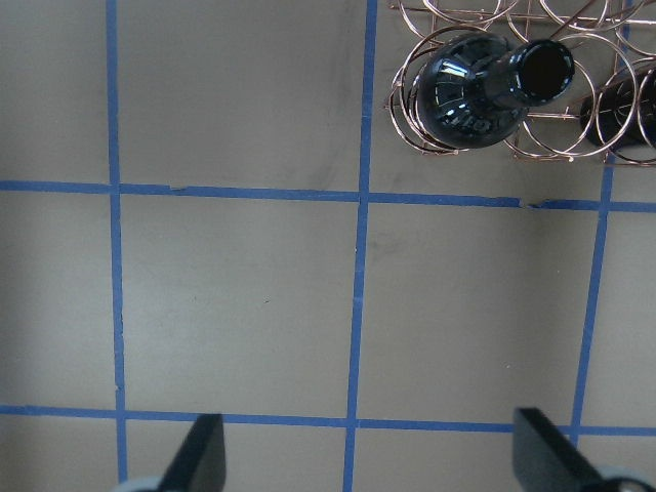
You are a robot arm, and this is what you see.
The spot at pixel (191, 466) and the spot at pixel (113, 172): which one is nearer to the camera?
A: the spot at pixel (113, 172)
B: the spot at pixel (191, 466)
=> B
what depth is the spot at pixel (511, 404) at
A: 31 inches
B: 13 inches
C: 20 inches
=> C
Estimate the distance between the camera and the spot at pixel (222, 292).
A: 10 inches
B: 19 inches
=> B
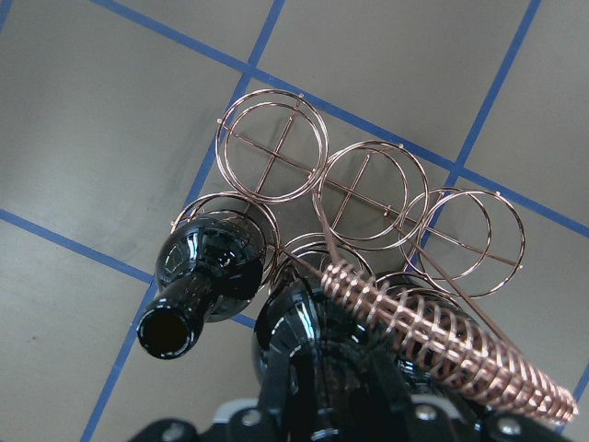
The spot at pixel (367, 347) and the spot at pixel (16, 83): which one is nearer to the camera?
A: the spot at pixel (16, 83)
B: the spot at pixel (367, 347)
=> B
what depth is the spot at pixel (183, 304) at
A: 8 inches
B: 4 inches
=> A
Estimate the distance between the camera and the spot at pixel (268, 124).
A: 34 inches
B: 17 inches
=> B
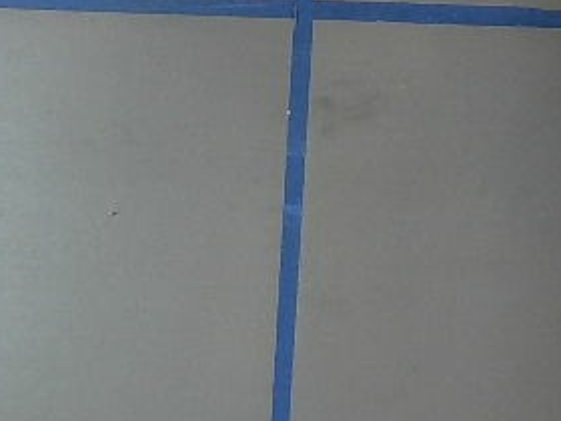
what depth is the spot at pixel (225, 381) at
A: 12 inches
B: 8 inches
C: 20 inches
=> C
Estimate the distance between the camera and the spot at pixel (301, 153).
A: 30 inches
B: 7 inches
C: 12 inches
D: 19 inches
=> D
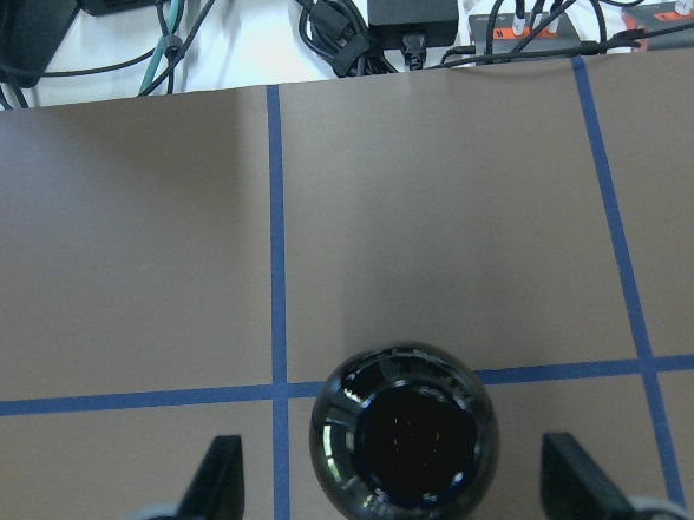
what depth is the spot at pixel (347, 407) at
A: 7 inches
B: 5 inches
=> A
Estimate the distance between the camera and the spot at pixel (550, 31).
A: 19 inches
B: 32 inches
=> A
